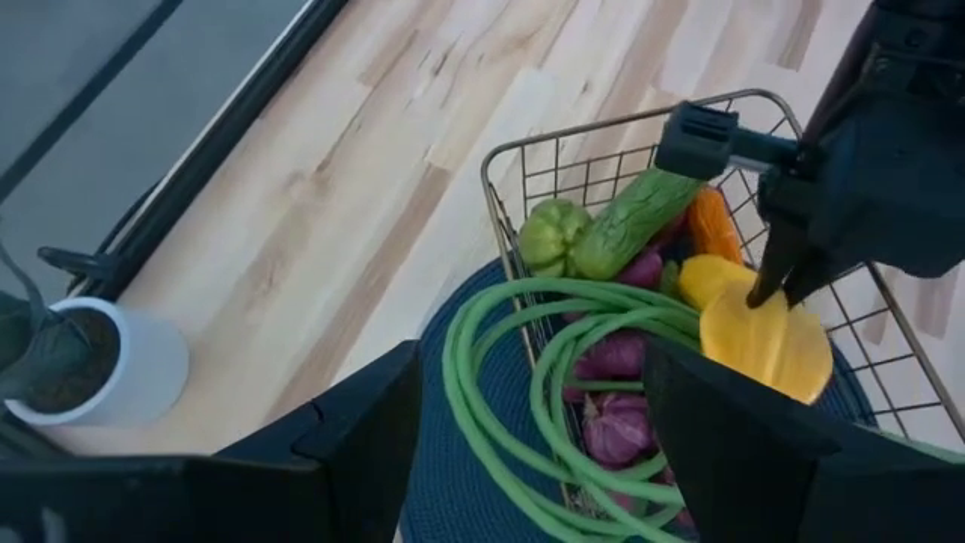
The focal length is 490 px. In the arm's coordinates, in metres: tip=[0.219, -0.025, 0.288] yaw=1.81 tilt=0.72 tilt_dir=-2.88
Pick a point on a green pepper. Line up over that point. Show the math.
Green pepper: pixel (554, 233)
Where the gripper would land: (511, 438)
Error right in the picture: about 0.031 m
Error up in the picture: about 0.130 m
Picture right, in the arm's axes = (cos(yaw), sin(yaw)) = (cos(1.81), sin(1.81)) = (-0.237, 0.972)
Picture up, in the arm's axes = (-sin(yaw), cos(yaw)) = (-0.972, -0.237)
Move = error right * picture right + error up * picture up = 0.031 * (-0.237, 0.972) + 0.130 * (-0.972, -0.237) = (-0.134, -0.001) m
Goal = tip + move = (0.219, -0.025) + (-0.134, -0.001) = (0.085, -0.026) m
Length of the move = sqrt((-0.134)^2 + (-0.001)^2) = 0.134 m
Lined up to begin with (within 0.02 m)? 0.134 >= 0.02, so no
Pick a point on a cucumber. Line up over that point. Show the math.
Cucumber: pixel (641, 220)
Where the gripper would land: (511, 438)
Error right in the picture: about 0.087 m
Error up in the picture: about 0.129 m
Picture right, in the arm's axes = (cos(yaw), sin(yaw)) = (cos(1.81), sin(1.81)) = (-0.237, 0.972)
Picture up, in the arm's axes = (-sin(yaw), cos(yaw)) = (-0.972, -0.237)
Move = error right * picture right + error up * picture up = 0.087 * (-0.237, 0.972) + 0.129 * (-0.972, -0.237) = (-0.146, 0.054) m
Goal = tip + move = (0.219, -0.025) + (-0.146, 0.054) = (0.073, 0.029) m
Length of the move = sqrt((-0.146)^2 + 0.054^2) = 0.156 m
Lined up to begin with (within 0.02 m)? 0.156 >= 0.02, so no
